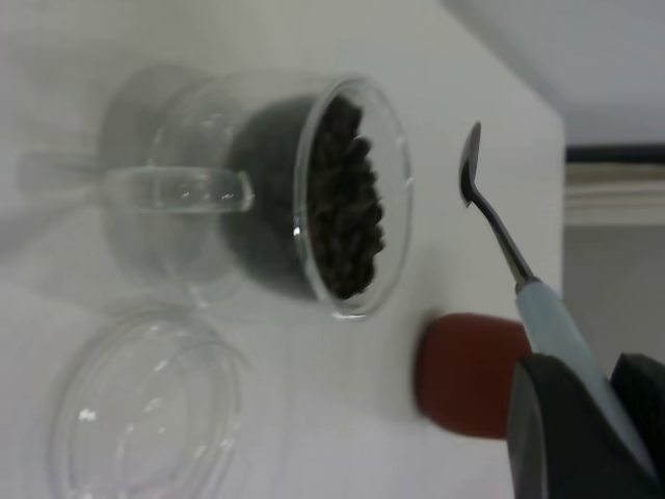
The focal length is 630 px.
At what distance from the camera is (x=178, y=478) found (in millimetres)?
263

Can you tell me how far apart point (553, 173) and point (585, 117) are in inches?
5.36

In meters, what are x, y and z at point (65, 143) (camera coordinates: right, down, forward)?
(-0.090, -0.037, 0.212)

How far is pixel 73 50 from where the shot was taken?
0.213m

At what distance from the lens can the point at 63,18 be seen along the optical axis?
21.0 cm

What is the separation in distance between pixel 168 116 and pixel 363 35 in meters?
0.176

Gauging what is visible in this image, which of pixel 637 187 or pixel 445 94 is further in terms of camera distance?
pixel 637 187

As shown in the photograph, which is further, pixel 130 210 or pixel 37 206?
pixel 130 210

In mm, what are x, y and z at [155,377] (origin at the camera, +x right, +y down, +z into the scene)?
(-72, 47, 249)

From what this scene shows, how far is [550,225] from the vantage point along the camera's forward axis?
857 millimetres

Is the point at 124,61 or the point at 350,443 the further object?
the point at 350,443

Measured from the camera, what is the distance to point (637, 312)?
1.431 metres

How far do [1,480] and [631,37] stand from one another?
25.92 inches

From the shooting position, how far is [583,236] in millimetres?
1429

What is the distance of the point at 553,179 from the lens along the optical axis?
86.6 cm

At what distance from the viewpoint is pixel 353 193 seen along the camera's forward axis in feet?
0.775

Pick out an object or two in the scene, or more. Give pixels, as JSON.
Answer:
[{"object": "blue spoon", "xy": [498, 222]}]

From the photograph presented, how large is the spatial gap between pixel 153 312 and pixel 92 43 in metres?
0.099
